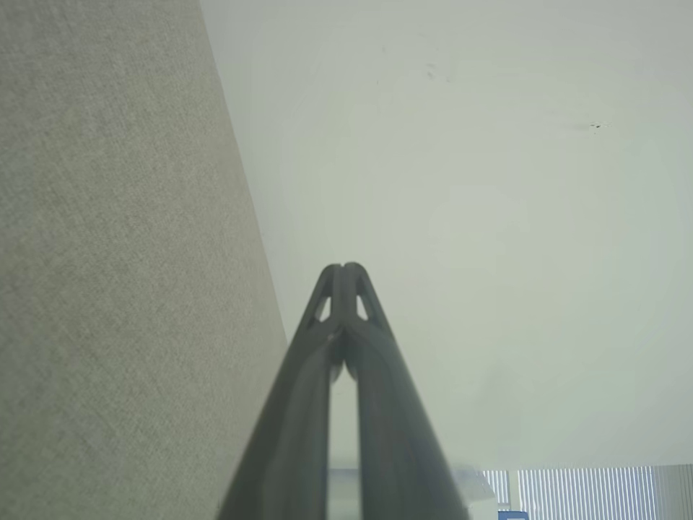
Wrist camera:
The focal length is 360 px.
> Estimate depth: pixel x=435, y=335. [centimeters]
Around 83.3 centimeters.
> Judge whether pixel x=21, y=203 lies more than 40 centimeters away from the camera. Yes or no?
No.
> What's the depth of pixel x=458, y=327 in this frame (centimeters)?
Around 81.7 centimeters.
